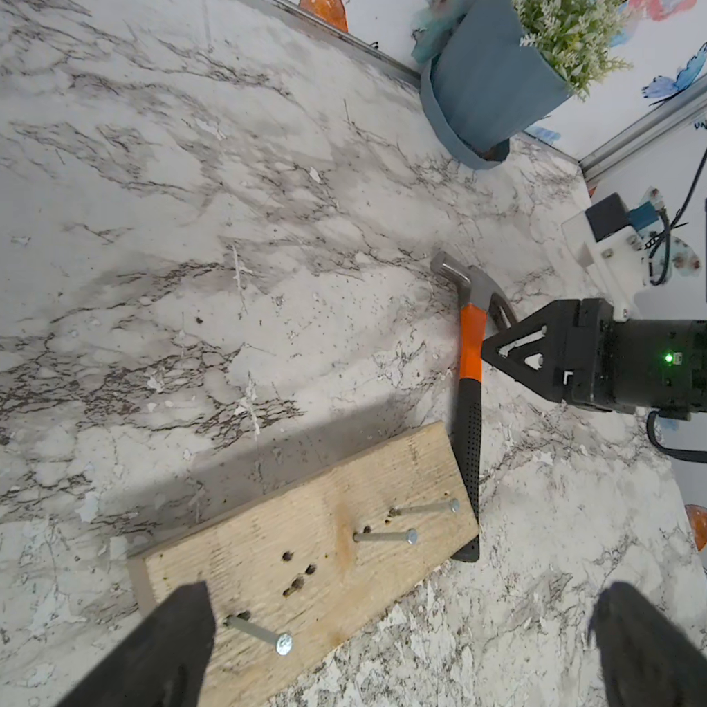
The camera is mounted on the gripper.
Prompt: In the image, to point at the nail @ (281, 640), up or down for the end effector?
Response: down

Prompt: What is the separation between the fingertips and the hammer @ (483, 303) in inches?
Response: 14.6

Prompt: Could you tell me how far to the left or right the wooden board @ (304, 519) is from the fingers in inches?
Response: left 2.0

Prompt: sideways offset the nail @ (281, 640) vs gripper
Measure in inches.
Response: left 1.8

